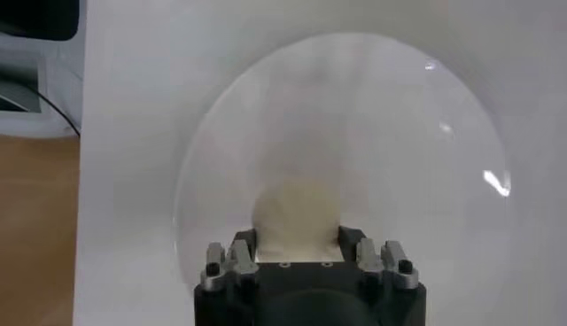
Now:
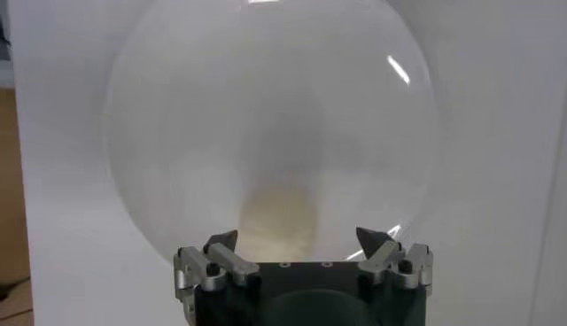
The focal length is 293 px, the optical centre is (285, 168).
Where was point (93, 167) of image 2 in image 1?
[152, 248]
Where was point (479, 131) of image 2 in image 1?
[547, 202]
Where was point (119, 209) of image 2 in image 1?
[175, 294]
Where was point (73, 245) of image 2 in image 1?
out of view
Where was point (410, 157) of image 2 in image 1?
[482, 232]
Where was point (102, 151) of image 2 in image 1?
[163, 230]
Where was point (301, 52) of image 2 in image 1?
[372, 126]
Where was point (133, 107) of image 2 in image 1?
[203, 185]
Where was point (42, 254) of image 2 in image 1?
out of view
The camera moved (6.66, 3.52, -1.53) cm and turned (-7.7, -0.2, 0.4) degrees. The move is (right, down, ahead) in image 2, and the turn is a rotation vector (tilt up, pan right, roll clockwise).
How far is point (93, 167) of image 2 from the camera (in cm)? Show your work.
In image 1: (152, 248)
Lens distortion: small
Corrected for the turn = (152, 248) rotated by (7.7, 0.2, -0.4) degrees = (157, 208)
Disparity in x = 157 − 93 = 64 px
Pixels from centre = 157 − 285 = -128 px
Depth = (focal length × move right − pixels from centre × move ahead) ÷ disparity = (293 × 6.66 − (-128) × (-1.53)) ÷ 64 = (1951.38 − 195.84) ÷ 64 = 1755.54 ÷ 64 = 27.4 cm
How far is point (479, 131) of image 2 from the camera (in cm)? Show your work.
In image 1: (547, 202)
Lens distortion: small
Corrected for the turn = (547, 202) rotated by (7.7, 0.2, -0.4) degrees = (547, 161)
Disparity in x = 547 − 479 = 68 px
Pixels from centre = 547 − 285 = 262 px
Depth = (focal length × move right − pixels from centre × move ahead) ÷ disparity = (293 × 6.66 − 262 × (-1.53)) ÷ 68 = (1951.38 − (-400.86)) ÷ 68 = 2352.24 ÷ 68 = 34.6 cm
